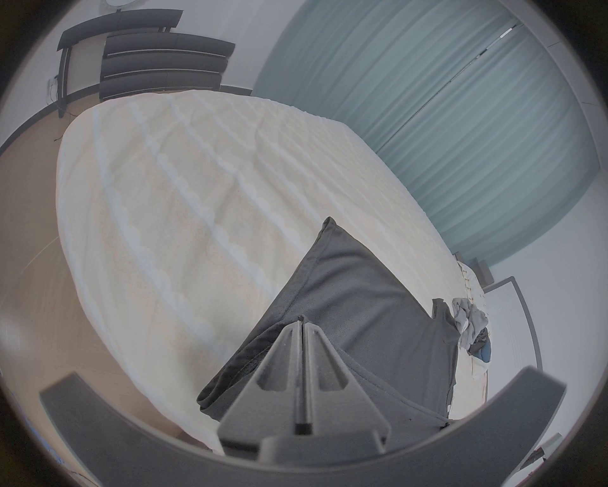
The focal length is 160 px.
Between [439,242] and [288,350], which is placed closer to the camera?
[288,350]

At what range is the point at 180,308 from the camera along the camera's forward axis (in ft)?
0.375

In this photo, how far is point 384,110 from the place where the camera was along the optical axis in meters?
1.039

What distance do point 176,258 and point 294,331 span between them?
129 mm

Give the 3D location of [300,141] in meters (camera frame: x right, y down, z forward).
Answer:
(-0.007, -0.283, 0.411)

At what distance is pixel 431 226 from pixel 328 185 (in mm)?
1013

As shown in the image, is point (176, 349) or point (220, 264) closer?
point (176, 349)

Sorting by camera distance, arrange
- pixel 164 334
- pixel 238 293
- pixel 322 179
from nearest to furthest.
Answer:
pixel 164 334
pixel 238 293
pixel 322 179

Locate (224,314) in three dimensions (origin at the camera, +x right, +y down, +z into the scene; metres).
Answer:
(-0.072, 0.065, 0.135)

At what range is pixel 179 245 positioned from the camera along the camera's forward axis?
0.453ft

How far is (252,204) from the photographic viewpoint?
0.216m

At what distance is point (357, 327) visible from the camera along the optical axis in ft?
0.669

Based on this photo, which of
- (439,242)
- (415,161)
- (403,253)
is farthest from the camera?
(415,161)

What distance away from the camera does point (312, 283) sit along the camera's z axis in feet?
0.660

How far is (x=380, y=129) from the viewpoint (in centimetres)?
113.7

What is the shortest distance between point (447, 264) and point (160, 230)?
3.887 ft

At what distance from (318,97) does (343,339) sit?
6.166 ft

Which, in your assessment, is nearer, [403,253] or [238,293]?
[238,293]

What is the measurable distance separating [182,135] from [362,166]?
24.24 inches

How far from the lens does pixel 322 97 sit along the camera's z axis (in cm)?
124.4

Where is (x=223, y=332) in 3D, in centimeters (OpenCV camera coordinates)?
(-7.1, 7.8, 12.6)

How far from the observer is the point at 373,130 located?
3.846ft

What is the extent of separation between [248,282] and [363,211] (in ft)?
1.066
